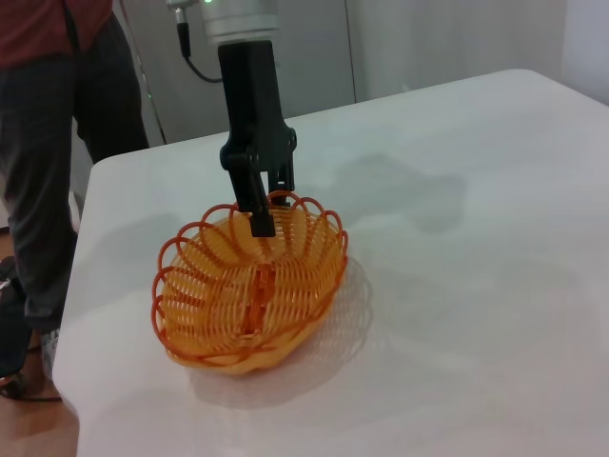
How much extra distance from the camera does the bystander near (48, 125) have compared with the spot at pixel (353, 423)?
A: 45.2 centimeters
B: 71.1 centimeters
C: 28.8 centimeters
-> B
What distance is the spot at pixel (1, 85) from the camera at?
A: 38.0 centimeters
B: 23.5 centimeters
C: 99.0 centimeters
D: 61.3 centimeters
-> C
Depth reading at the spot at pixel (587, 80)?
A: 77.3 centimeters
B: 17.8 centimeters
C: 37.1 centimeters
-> A
